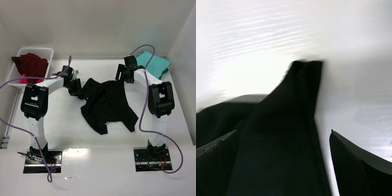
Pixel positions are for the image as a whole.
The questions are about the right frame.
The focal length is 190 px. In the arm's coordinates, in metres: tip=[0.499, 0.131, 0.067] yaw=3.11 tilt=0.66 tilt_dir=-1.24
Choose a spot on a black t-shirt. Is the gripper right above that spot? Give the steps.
Black t-shirt: at (282, 155)
Where the gripper would land: (296, 119)
Gap right in the picture: about -0.016 m
Gap up in the picture: about -0.044 m
Picture right, in the arm's axes = (cos(yaw), sin(yaw)) = (cos(3.11), sin(3.11)) = (-1.000, 0.032)
Picture up, in the arm's axes = (-sin(yaw), cos(yaw)) = (-0.032, -1.000)
Move = gap right * picture right + gap up * picture up = -0.016 * (-1.000, 0.032) + (-0.044) * (-0.032, -1.000) = (0.017, 0.043) m
New position = tip + move = (0.499, 0.131) + (0.017, 0.043) = (0.516, 0.174) m
Distance to move = sqrt(0.017^2 + 0.043^2) = 0.046 m
Lined up (within 0.02 m)? 0.046 >= 0.02, so no
